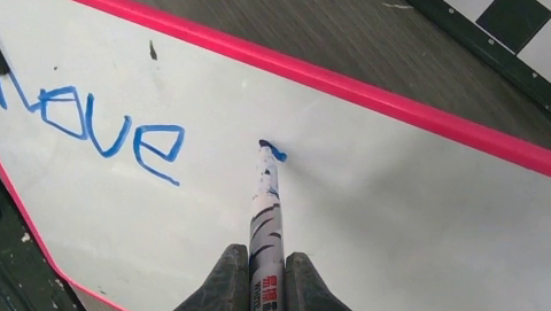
### Please estimate how far the surface at <525, 103> lies from the surface at <110, 247>.
It comes to 30.7 cm.

### How far away from the viewer does the surface at <110, 247> sit?
The depth is 32.9 cm.

### distance the surface at <241, 32> and the surface at <245, 25>
Straight line: 0.6 cm.

### Is the surface at <245, 25> less than 98 cm away from where the picture was taken?
Yep.

### distance camera the surface at <473, 292>
About 18.8 cm from the camera.

